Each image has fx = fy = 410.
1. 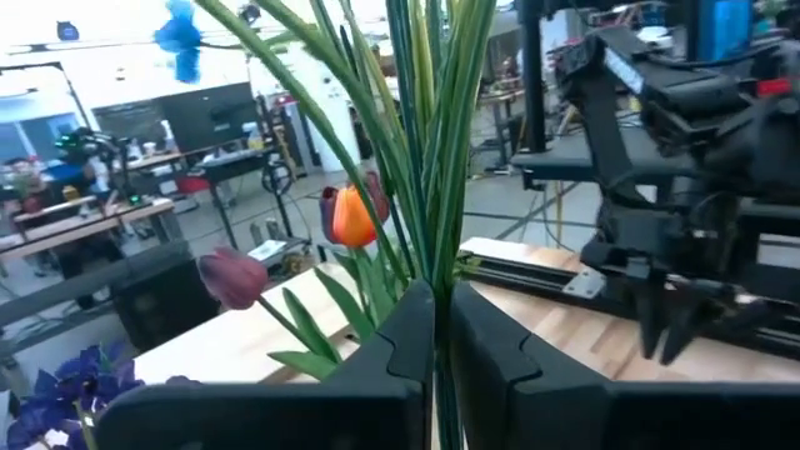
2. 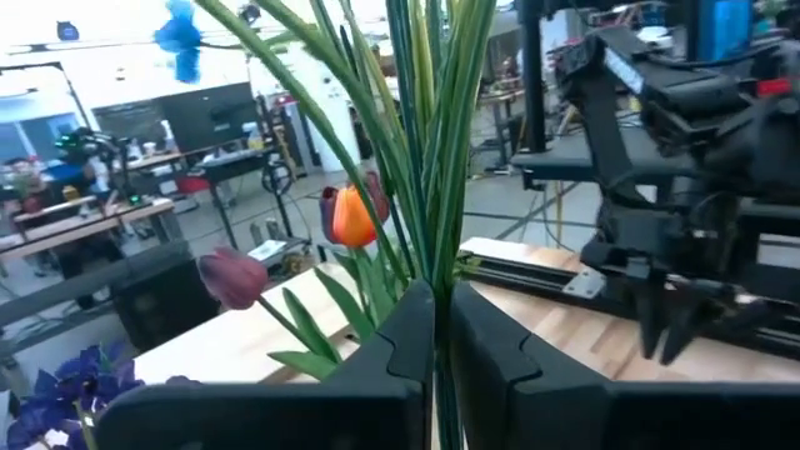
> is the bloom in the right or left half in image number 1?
left
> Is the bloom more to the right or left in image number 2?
left
